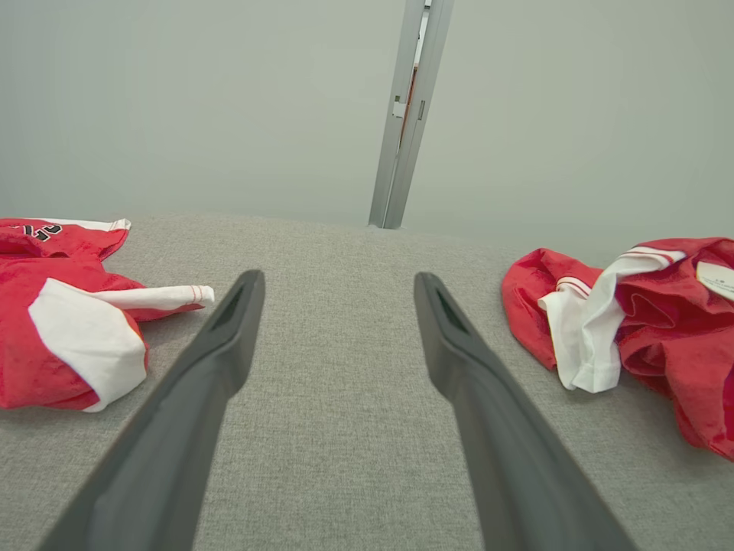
What's the range from the camera to the spot at column 339, row 106? [mm] Just the number.
685

hey which is further back, the spot at column 516, row 337 or the spot at column 467, row 151
spot at column 467, row 151

Could you estimate how much farther the spot at column 180, row 276 is from the camera than the spot at column 27, row 498? [mm] Just the number.
159

distance from camera to the spot at column 482, row 230? [mm] Just the number.
852

Can you estimate how far the spot at column 397, row 220 is from the spot at column 27, row 498? [mm] Just the number.
738

